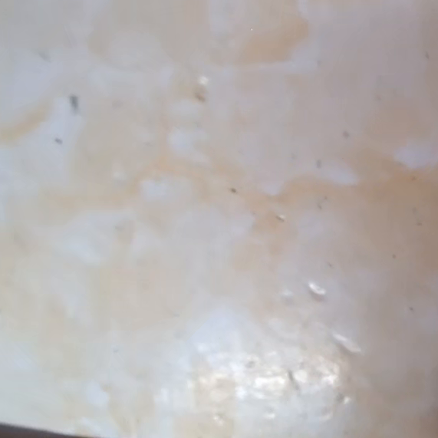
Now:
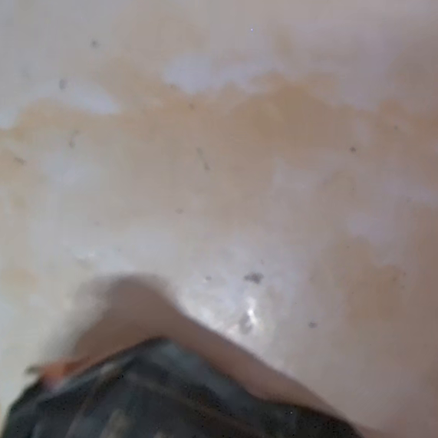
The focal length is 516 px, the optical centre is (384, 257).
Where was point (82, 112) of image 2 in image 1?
[329, 182]
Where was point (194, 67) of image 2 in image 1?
[416, 149]
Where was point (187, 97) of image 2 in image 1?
[409, 171]
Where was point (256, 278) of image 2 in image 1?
out of view
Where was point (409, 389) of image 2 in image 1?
out of view
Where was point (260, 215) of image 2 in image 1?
out of view
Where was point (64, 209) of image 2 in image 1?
[306, 254]
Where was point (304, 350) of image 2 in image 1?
out of view
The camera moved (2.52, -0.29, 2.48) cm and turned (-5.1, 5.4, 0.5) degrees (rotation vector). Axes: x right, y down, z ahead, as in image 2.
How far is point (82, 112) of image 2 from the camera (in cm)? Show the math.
In image 1: (329, 182)
Lens distortion: small, but non-square pixels can throw off triangulation
Depth by eye ≈ 8.0 cm
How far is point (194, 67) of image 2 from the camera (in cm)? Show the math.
In image 1: (416, 149)
Lens distortion: small, but non-square pixels can throw off triangulation
Depth by eye ≈ 7.8 cm
